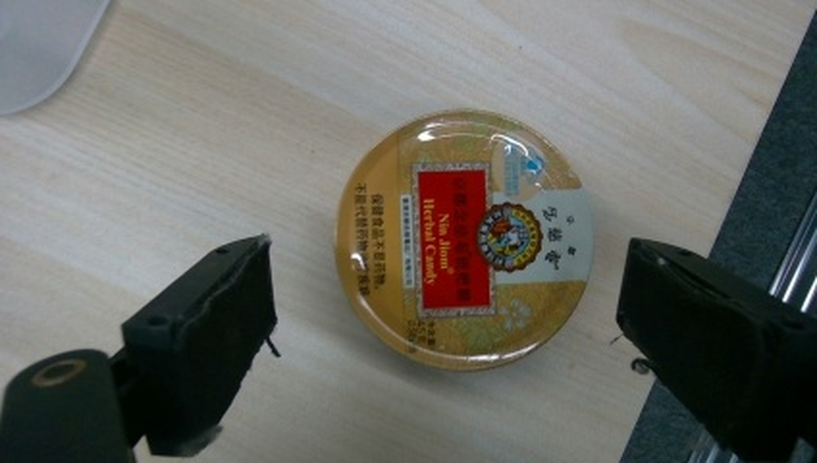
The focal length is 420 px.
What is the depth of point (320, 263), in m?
0.132
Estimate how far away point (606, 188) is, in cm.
13.6
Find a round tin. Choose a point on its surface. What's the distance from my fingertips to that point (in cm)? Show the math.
Where the fingertips would meet: pixel (441, 255), depth ≈ 11.2 cm
Round tin: pixel (463, 245), depth ≈ 10.9 cm
Ahead = object depth − fingertip depth = 10.9 − 11.2 = -0.3 cm
Right of the fingertips ≈ 0.6 cm
Down from the fingertips ≈ -0.3 cm
Distance = √(ahead² + right² + down²) = √((-0.3)² + 0.6² + (-0.3)²) = 0.7 cm
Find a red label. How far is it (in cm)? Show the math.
Position in the image: (455, 272)
Opposite edges: (450, 170), (456, 307)
Apparent size = √((456 − 450)² + (307 − 170)²) = 137 px
Physical size ≈ 3.6 cm
Depth = focal length × physical size / apparent size = 420 × 3.6 / 137 = 11.0 cm
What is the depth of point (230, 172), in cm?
13.1
